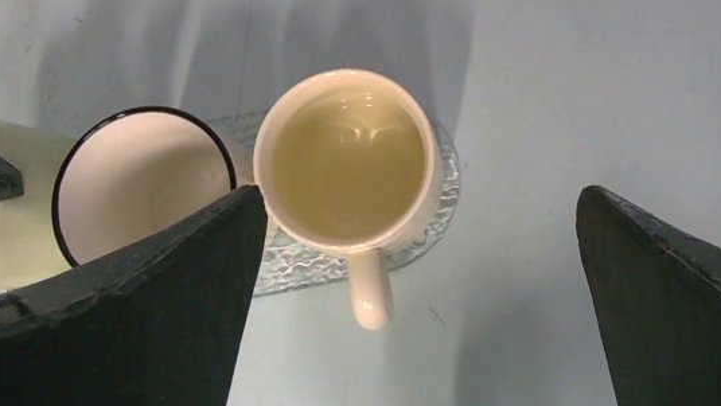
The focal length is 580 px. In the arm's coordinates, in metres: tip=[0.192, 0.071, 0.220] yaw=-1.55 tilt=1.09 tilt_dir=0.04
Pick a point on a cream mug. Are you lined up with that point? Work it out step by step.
Cream mug: at (346, 151)
Going straight down, the gripper lands at: (436, 228)
Gap right in the image ~ -0.055 m
Gap up in the image ~ 0.047 m
Image right, in the arm's axes = (cos(yaw), sin(yaw)) = (cos(-1.55), sin(-1.55)) = (0.021, -1.000)
Image up, in the arm's axes = (-sin(yaw), cos(yaw)) = (1.000, 0.021)
Move = gap right * image right + gap up * image up = -0.055 * (0.021, -1.000) + 0.047 * (1.000, 0.021) = (0.046, 0.056) m
Target = tip + move = (0.192, 0.071) + (0.046, 0.056) = (0.238, 0.127) m
Distance to move = sqrt(0.046**2 + 0.056**2) = 0.072 m
Lined up (within 0.02 m)? 0.072 >= 0.02, so no
